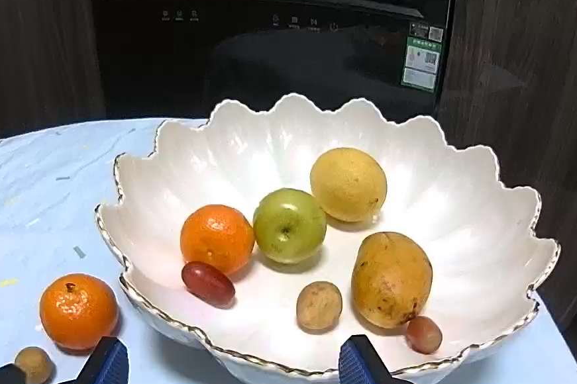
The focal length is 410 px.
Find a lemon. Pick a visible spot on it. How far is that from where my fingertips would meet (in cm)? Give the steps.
Where the fingertips would meet: at (236, 347), depth ≈ 12.9 cm
Lemon: at (350, 187), depth ≈ 27.0 cm
Ahead = object depth - fingertip depth = 27.0 - 12.9 = 14.1 cm
Right of the fingertips ≈ 7.9 cm
Down from the fingertips ≈ -6.9 cm
Total distance = sqrt(ahead^2 + right^2 + down^2) = sqrt(14.1^2 + 7.9^2 + (-6.9)^2) = 17.6 cm
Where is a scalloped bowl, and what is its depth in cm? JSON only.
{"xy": [475, 225], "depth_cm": 26.0}
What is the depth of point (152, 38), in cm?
61.0
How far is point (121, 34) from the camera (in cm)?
63.5
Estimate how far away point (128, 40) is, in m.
0.634
